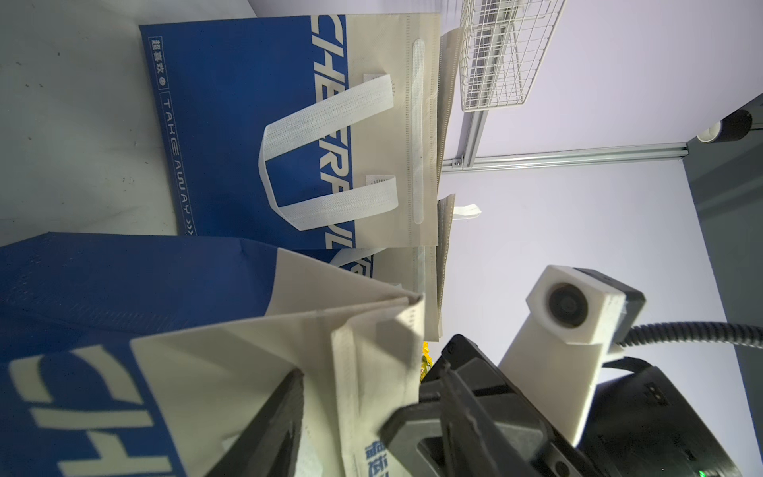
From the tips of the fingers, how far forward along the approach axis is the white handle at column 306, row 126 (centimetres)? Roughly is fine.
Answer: ~18 centimetres.
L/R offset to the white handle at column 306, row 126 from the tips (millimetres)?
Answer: Left by 59 millimetres.
